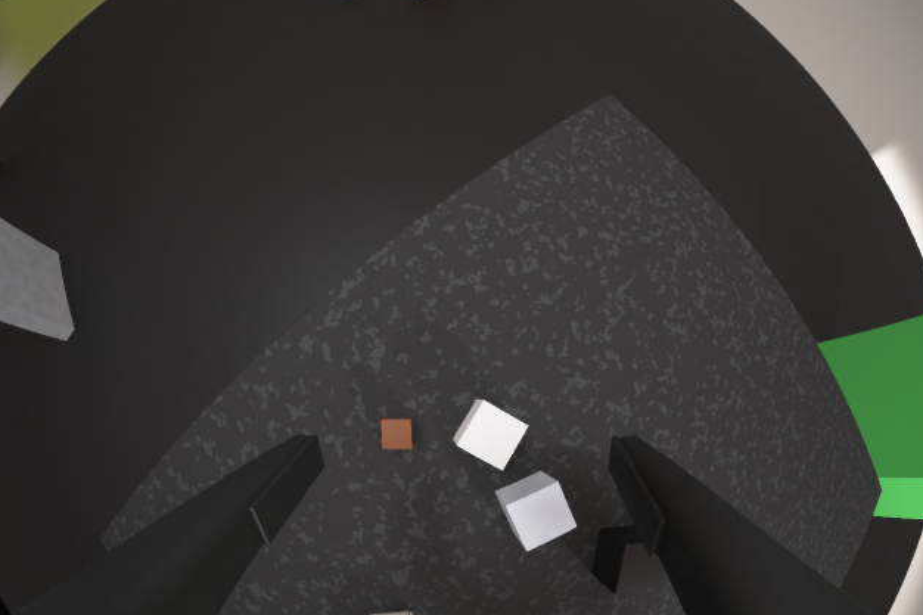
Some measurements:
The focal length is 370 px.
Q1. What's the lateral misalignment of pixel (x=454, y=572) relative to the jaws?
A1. left: 2.2 cm

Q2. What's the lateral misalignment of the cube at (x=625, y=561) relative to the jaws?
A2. right: 10.1 cm

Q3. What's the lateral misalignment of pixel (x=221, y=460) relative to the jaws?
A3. left: 19.9 cm

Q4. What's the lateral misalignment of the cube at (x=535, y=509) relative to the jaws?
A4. right: 3.5 cm

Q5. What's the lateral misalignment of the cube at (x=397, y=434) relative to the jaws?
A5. left: 5.4 cm

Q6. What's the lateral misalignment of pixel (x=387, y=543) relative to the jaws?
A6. left: 7.0 cm

